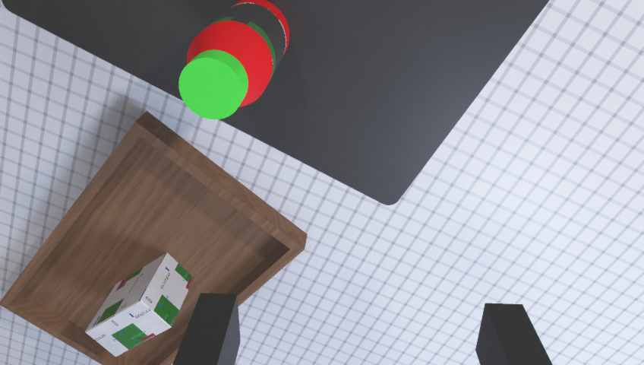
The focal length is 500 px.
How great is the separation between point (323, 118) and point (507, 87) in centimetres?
12.4

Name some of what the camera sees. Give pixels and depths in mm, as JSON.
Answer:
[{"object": "tray", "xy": [145, 230], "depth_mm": 411}, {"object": "box", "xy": [141, 306], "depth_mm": 374}, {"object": "bottle", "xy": [234, 58], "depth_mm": 236}]

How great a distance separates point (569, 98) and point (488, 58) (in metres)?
0.062

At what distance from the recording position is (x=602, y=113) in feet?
1.090

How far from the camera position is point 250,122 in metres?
0.357

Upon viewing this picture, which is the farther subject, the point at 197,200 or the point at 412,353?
the point at 412,353

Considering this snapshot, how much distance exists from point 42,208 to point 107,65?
148 millimetres

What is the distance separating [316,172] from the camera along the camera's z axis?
1.225ft

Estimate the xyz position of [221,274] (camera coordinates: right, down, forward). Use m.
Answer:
(-0.086, 0.078, 0.428)

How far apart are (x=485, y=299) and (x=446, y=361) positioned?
81 millimetres

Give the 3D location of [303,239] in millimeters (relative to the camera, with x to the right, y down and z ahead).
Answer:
(-15, 44, 394)

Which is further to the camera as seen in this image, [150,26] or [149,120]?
[149,120]

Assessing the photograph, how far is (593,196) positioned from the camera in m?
0.363

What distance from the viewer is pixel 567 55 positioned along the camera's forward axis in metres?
0.315

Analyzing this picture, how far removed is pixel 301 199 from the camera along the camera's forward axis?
387mm

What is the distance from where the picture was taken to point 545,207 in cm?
37.1

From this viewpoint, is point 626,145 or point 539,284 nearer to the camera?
point 626,145

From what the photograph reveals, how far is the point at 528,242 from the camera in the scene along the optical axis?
388mm
